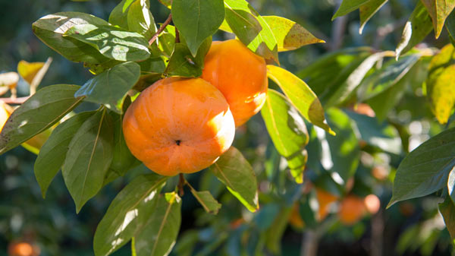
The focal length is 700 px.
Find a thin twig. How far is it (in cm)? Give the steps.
Location: (161, 29)
Endpoints: (149, 44), (171, 14)
Size in pixels = √((171 - 149)² + (44 - 14)²) = 37 px
Actual size ≈ 2.7 cm
Depth = focal length × actual size / size in pixels = 700 × 2.7 / 37 = 51.1 cm
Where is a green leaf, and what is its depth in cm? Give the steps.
Location: (89, 158)
Endpoints: (76, 212), (102, 110)
Size in pixels = √((102 - 76)² + (212 - 110)²) = 105 px
Actual size ≈ 7.7 cm
Depth = focal length × actual size / size in pixels = 700 × 7.7 / 105 = 51.3 cm
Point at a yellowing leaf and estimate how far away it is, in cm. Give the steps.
Location: (290, 33)
Endpoints: (262, 17), (324, 42)
Size in pixels = √((324 - 262)² + (42 - 17)²) = 67 px
Actual size ≈ 5.1 cm
Depth = focal length × actual size / size in pixels = 700 × 5.1 / 67 = 53.3 cm
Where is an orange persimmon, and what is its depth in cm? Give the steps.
Location: (179, 126)
Endpoints: (123, 134), (232, 117)
Size in pixels = √((232 - 123)² + (134 - 117)²) = 110 px
Actual size ≈ 7.7 cm
Depth = focal length × actual size / size in pixels = 700 × 7.7 / 110 = 49.0 cm
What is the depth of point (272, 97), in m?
0.60
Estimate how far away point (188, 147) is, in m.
0.49
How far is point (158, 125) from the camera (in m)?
0.48
